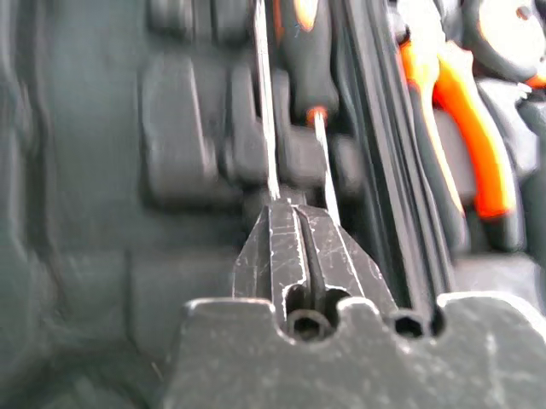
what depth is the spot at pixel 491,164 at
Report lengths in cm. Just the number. 15.6
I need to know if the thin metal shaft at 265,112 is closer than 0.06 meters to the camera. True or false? False
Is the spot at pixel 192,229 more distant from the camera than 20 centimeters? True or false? False
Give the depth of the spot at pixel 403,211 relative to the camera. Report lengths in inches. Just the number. 5.1
